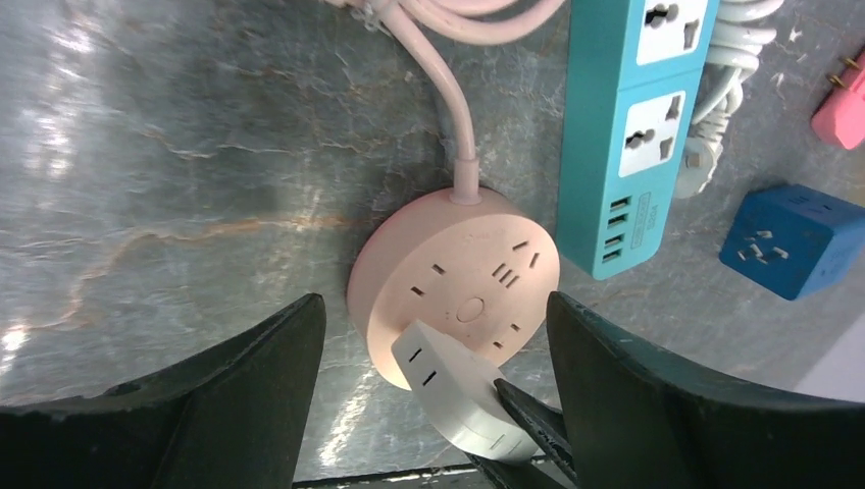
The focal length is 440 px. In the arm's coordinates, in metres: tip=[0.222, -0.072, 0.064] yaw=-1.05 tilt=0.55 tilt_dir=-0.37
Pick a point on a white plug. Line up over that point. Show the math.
White plug: pixel (449, 374)
Going straight down, the gripper lands at: (398, 255)
Offset right in the image ≈ 0.000 m
Offset up in the image ≈ -0.023 m
Image right, in the arm's axes = (cos(yaw), sin(yaw)) = (cos(-1.05), sin(-1.05)) = (0.498, -0.867)
Image up, in the arm's axes = (-sin(yaw), cos(yaw)) = (0.867, 0.498)
Move = offset right * image right + offset up * image up = 0.000 * (0.498, -0.867) + (-0.023) * (0.867, 0.498) = (-0.020, -0.011) m
Target = tip + move = (0.222, -0.072) + (-0.020, -0.011) = (0.202, -0.083) m
Distance to move = sqrt((-0.020)^2 + (-0.011)^2) = 0.023 m
Already lined up (within 0.02 m)? 0.023 >= 0.02, so no
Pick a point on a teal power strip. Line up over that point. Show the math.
Teal power strip: pixel (638, 38)
Going straight down, the gripper lands at: (398, 255)
Offset right in the image ≈ 0.097 m
Offset up in the image ≈ 0.075 m
Image right, in the arm's axes = (cos(yaw), sin(yaw)) = (cos(-1.05), sin(-1.05)) = (0.498, -0.867)
Image up, in the arm's axes = (-sin(yaw), cos(yaw)) = (0.867, 0.498)
Move = offset right * image right + offset up * image up = 0.097 * (0.498, -0.867) + 0.075 * (0.867, 0.498) = (0.113, -0.047) m
Target = tip + move = (0.222, -0.072) + (0.113, -0.047) = (0.335, -0.119) m
Distance to move = sqrt(0.113^2 + (-0.047)^2) = 0.122 m
Already lined up (within 0.02 m)? 0.122 >= 0.02, so no
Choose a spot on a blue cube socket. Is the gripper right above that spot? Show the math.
Blue cube socket: pixel (794, 243)
Going straight down, the gripper lands at: (398, 255)
Offset right in the image ≈ 0.275 m
Offset up in the image ≈ -0.060 m (as if seen from straight overhead; perspective puts the point's pixel above the landing spot)
Image right, in the arm's axes = (cos(yaw), sin(yaw)) = (cos(-1.05), sin(-1.05)) = (0.498, -0.867)
Image up, in the arm's axes = (-sin(yaw), cos(yaw)) = (0.867, 0.498)
Move = offset right * image right + offset up * image up = 0.275 * (0.498, -0.867) + (-0.060) * (0.867, 0.498) = (0.085, -0.268) m
Target = tip + move = (0.222, -0.072) + (0.085, -0.268) = (0.307, -0.340) m
Distance to move = sqrt(0.085^2 + (-0.268)^2) = 0.281 m
Lined up (within 0.02 m)? 0.281 >= 0.02, so no
